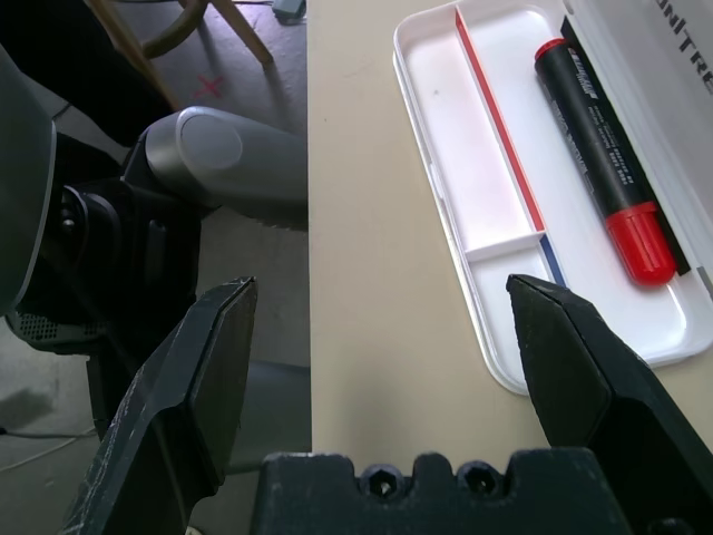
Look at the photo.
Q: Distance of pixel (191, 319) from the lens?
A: Around 9.3 cm.
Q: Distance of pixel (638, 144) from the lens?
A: Around 18.7 cm.
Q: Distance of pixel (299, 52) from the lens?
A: Around 125.6 cm.
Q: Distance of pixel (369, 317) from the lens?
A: Around 20.2 cm.
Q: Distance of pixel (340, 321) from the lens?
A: Around 20.4 cm.
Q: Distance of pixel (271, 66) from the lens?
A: Around 126.3 cm.
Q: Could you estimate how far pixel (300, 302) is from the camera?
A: Estimated at 102.1 cm.
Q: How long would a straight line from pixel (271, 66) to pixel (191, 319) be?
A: approx 132.4 cm
